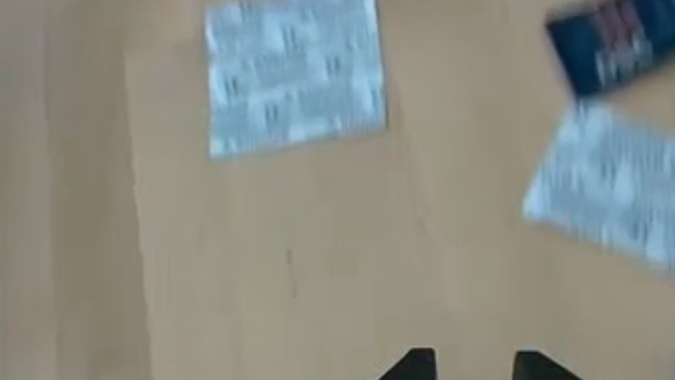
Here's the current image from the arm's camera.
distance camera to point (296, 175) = 12.4 in
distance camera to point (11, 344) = 13.0 in
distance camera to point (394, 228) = 11.4 in
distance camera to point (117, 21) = 15.0 in
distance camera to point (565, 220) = 10.5 in
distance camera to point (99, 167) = 13.8 in
